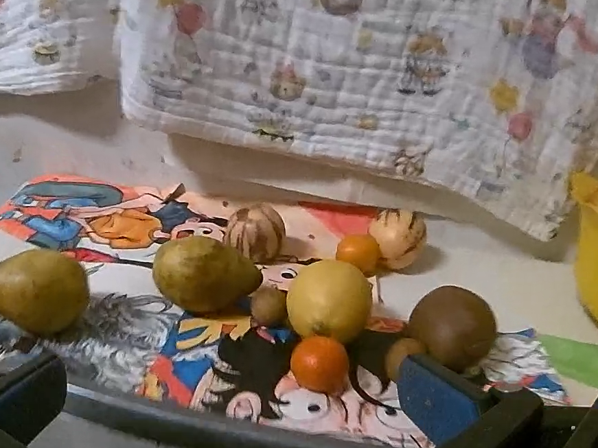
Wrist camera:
If I'm looking into the lens and want the pear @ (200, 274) moved next to the small orange ball-shaped fruit @ (319, 360), do I move it to my left or right?
left
Suppose the pear is centered in the frame; which way should the camera turn to center the small orange ball-shaped fruit @ (319, 360) instead, left or right?
right
